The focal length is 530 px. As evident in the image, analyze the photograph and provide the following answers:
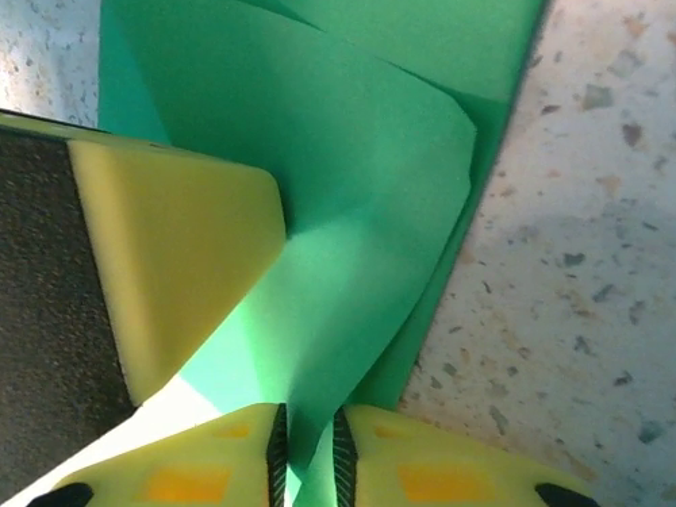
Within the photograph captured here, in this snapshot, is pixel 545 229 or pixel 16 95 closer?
pixel 545 229

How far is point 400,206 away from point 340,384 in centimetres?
3.5

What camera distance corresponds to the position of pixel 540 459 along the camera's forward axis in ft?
0.261

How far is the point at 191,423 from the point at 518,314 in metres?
0.093

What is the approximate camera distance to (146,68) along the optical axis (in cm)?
10.2

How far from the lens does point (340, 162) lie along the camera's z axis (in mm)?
84

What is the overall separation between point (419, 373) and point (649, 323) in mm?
35

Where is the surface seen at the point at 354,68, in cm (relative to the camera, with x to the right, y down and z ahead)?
(0.2, -2.7, 7.8)

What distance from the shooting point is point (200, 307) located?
2.61 inches

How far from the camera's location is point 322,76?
0.081m

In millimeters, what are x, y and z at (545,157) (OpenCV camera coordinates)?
(26, -12, 68)

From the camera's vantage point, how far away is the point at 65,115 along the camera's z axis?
13.4 cm

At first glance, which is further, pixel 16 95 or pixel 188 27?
pixel 16 95

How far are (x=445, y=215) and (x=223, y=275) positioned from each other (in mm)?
32

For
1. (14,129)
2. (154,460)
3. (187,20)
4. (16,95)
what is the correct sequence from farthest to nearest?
1. (16,95)
2. (187,20)
3. (154,460)
4. (14,129)

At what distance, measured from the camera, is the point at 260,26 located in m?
0.085

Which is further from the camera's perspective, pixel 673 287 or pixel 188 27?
pixel 188 27

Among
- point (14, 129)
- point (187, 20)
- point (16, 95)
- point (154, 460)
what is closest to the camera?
point (14, 129)

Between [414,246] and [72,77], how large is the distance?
0.102m

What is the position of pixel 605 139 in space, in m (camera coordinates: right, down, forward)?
(0.031, -0.013, 0.064)

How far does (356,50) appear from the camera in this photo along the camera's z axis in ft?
0.253

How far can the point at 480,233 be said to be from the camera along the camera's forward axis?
7.6 centimetres

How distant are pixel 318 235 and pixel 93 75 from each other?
75 mm
